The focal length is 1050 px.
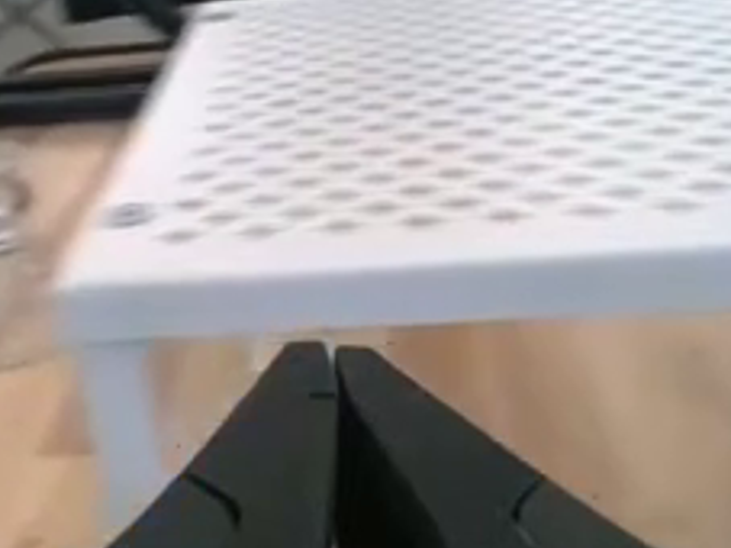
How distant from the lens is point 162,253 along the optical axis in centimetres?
20.9

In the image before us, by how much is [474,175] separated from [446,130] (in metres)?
0.030

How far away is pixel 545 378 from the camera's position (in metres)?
0.424

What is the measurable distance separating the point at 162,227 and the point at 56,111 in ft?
2.103

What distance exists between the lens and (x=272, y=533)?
0.214ft

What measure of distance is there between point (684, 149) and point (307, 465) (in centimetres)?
17.9

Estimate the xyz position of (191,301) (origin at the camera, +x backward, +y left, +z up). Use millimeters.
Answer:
(-200, 34, -5)

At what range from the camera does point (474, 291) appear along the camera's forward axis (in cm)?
19.9

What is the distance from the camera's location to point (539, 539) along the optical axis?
0.217 feet

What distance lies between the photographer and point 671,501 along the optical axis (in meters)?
0.360

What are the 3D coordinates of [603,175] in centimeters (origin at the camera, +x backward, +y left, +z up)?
(-22.5, -4.9, 2.1)

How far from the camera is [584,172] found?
0.227 metres

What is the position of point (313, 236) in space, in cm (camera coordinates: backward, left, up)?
(-21.0, 1.1, 0.8)

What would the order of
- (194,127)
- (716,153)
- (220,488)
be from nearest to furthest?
(220,488), (716,153), (194,127)

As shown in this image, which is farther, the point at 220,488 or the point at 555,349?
the point at 555,349

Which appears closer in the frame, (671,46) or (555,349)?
(671,46)

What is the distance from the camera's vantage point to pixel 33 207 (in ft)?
2.105

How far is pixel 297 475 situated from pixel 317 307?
128 mm

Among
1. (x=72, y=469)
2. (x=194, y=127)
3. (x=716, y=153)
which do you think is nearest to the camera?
(x=716, y=153)

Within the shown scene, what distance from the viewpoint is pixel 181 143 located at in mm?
262

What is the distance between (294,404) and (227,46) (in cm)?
27.1

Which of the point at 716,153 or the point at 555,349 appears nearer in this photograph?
the point at 716,153

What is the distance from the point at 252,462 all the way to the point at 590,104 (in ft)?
0.683
